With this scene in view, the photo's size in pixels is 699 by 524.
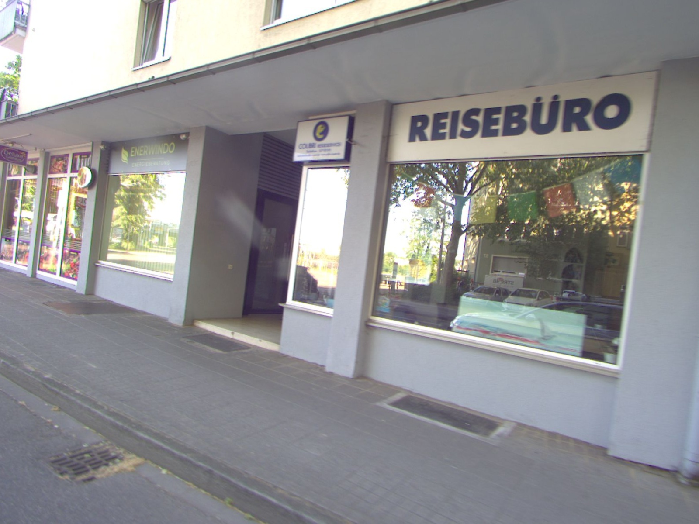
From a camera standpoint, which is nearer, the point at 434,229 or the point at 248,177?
the point at 434,229

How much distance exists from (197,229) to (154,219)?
8.44 feet

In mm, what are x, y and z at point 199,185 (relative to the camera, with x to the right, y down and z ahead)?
(-2428, -1195, 6974)

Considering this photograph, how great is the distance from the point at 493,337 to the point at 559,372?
694 millimetres

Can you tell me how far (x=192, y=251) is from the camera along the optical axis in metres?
6.97

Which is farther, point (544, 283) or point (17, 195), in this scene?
point (17, 195)

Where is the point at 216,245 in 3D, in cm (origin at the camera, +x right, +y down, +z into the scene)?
(-228, -26, 733)

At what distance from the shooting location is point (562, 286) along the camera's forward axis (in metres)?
8.97

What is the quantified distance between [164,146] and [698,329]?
7906mm

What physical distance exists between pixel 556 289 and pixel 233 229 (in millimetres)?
6871

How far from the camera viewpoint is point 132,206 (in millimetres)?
9513

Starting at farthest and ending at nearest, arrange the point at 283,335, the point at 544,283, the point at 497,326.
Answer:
the point at 544,283, the point at 283,335, the point at 497,326

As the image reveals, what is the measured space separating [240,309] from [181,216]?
86.7 inches

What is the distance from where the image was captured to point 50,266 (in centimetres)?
1037

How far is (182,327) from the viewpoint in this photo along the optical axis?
6.90 meters

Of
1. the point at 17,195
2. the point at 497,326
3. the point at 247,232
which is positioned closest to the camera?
the point at 497,326

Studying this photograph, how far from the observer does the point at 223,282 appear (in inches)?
296

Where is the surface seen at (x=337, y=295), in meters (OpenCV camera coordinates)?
(-0.16, 0.42, 5.55)

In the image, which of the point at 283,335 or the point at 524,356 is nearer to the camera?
the point at 524,356

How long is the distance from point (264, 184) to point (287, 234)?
127 cm

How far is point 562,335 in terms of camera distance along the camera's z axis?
414cm

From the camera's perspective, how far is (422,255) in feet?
16.0

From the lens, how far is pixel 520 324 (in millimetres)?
4355
